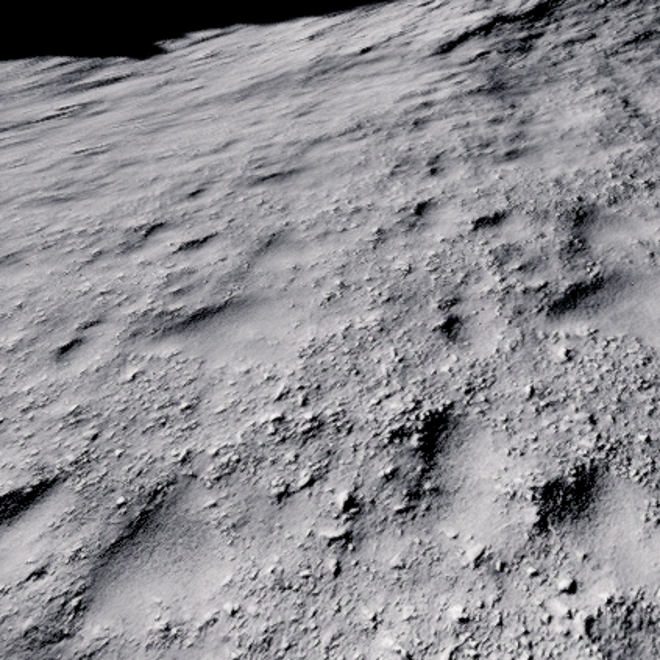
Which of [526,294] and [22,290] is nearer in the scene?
[526,294]

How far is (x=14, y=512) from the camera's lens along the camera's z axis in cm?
402

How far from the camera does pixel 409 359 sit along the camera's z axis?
4624 millimetres

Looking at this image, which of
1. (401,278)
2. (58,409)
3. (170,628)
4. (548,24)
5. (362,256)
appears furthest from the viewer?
(548,24)

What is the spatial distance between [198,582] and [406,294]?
3.41 meters

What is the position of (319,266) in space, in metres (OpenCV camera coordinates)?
(-0.11, -0.81, 6.27)

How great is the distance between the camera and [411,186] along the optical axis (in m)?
7.76

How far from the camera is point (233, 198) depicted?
8414 millimetres

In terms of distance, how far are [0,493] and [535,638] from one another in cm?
403

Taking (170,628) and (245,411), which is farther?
(245,411)

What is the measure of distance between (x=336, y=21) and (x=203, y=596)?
22432 millimetres

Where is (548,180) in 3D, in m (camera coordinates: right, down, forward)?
(3.28, -2.25, 7.18)

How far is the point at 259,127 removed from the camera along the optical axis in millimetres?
11768

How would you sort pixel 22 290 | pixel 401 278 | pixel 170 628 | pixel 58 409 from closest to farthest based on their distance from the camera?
pixel 170 628 → pixel 58 409 → pixel 401 278 → pixel 22 290

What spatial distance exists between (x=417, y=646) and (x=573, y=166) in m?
7.15

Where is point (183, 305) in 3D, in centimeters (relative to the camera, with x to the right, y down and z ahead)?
(-170, -31, 604)

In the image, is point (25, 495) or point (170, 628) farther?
point (25, 495)

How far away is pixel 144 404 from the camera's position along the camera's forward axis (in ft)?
15.6

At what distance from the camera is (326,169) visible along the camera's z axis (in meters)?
8.88

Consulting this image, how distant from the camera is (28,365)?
5548 millimetres

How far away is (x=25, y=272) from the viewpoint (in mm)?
7390

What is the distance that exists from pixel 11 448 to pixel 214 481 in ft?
6.56

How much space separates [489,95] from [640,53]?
4273mm
